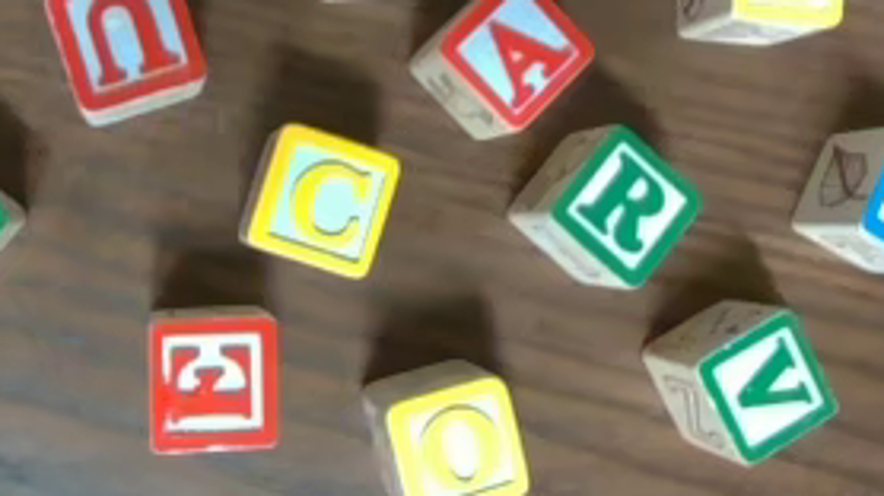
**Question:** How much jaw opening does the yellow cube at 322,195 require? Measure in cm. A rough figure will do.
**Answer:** Around 3 cm.

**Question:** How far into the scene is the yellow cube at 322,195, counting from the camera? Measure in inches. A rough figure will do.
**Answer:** Around 9 in.

